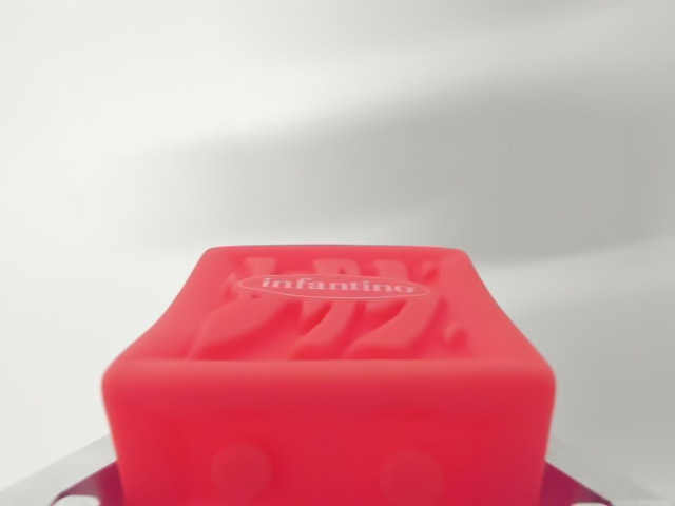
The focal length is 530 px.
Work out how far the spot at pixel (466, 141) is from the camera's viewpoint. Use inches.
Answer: 8.2 in
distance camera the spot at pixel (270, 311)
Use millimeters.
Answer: 84 mm
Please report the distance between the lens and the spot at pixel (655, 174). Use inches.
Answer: 8.3 in
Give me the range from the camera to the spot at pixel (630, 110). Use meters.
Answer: 0.204 m
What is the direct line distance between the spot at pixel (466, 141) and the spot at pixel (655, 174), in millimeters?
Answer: 76 mm
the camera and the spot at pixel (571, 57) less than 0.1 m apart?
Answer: No
